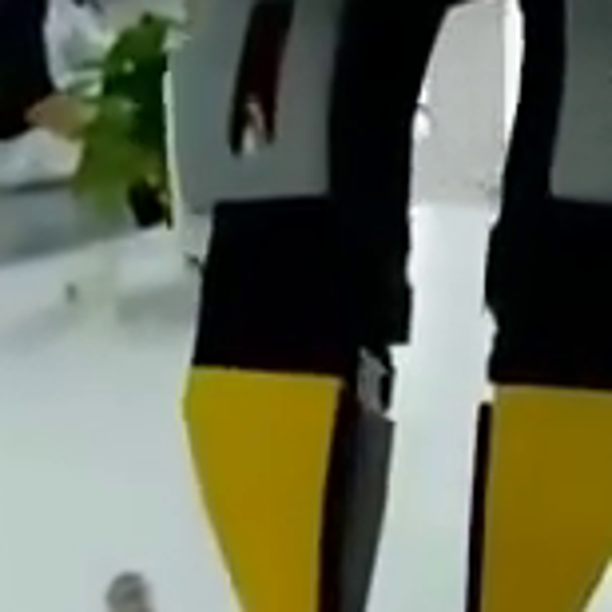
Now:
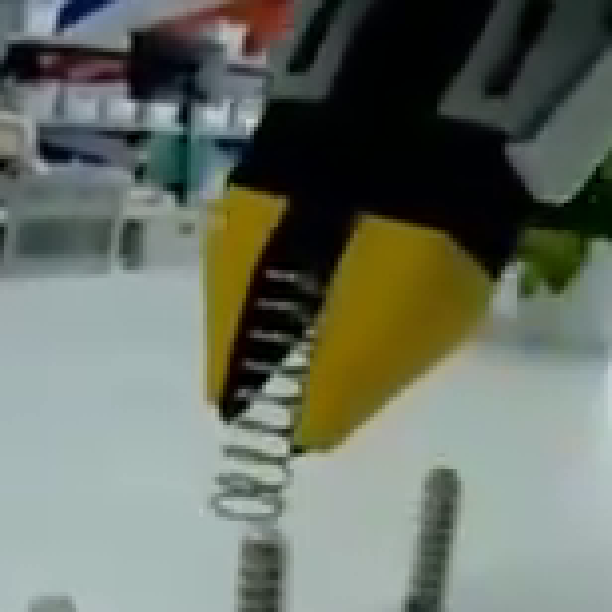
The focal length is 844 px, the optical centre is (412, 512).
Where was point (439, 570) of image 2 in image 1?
out of view
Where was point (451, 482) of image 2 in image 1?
[139, 587]
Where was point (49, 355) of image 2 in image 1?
out of view
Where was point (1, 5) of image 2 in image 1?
out of view
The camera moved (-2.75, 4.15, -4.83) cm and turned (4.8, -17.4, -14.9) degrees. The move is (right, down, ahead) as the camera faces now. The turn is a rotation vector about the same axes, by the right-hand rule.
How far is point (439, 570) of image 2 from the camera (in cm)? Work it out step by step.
In image 1: out of view, so can't triangulate
Depth by eye ≈ 31.2 cm
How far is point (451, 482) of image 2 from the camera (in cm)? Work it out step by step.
In image 1: (139, 587)
Lens distortion: too large to triangulate
Depth by eye ≈ 30.0 cm
